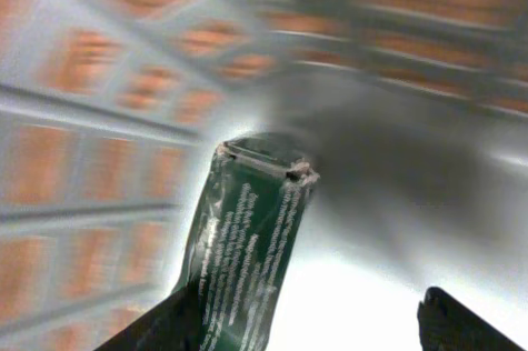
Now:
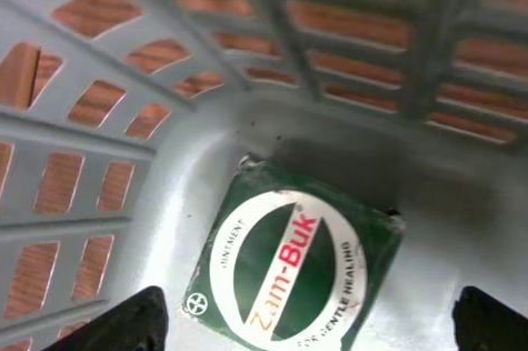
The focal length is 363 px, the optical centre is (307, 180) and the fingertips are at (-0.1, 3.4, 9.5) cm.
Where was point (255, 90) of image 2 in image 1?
[304, 71]
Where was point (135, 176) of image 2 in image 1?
[178, 161]
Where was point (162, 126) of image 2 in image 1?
[207, 109]
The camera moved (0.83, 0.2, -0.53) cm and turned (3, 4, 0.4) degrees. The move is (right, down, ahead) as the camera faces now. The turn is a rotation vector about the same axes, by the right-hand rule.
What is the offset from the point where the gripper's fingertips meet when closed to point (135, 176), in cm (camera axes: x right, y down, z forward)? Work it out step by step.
Same point in image 1: (178, 161)
Lens distortion: small
Corrected for the turn = (178, 161) rotated by (-3, -4, -0.4) degrees = (149, 181)
Parallax in x = 149 − 135 = 14 px
Pixels from centre = 149 − 307 = -158 px
Depth = (focal length × move right − pixels from centre × move ahead) / parallax = (363 × 0.83 − (-158) × (-0.53)) / 14 = (301.29 − 83.74) / 14 = 217.55 / 14 = 15.5 cm
Right of the camera = (x − centre x) × depth / focal length = (135 − 307) × 15.5 / 363 = -7.3 cm
Down from the camera = (y − centre y) × depth / focal length = (176 − 180) × 15.5 / 363 = -0.2 cm
From the fingertips = (right, down, depth) − fingertips = (-7.3, -0.2, 15.5) − (-0.1, 3.4, 9.5) = (-7.2, -3.6, 6.0) cm
Between the fingers? no
